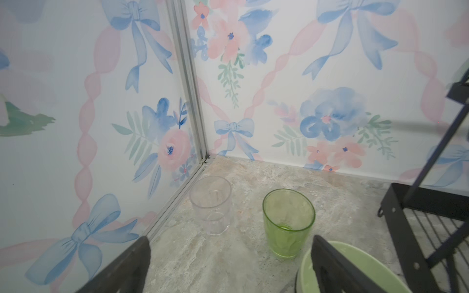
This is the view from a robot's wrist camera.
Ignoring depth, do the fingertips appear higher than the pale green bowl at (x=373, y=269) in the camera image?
yes
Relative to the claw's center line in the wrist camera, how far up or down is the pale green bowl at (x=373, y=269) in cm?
10.9 down
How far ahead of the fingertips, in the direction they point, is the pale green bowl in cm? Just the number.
4.7
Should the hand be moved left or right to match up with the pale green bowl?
right
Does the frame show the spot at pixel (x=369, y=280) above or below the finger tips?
below
